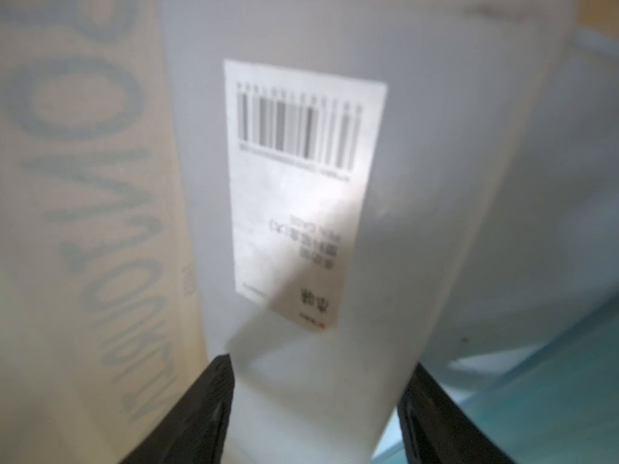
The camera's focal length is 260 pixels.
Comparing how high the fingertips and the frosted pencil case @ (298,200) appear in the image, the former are lower.
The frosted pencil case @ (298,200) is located 6.4 cm from the end effector's fingertips.
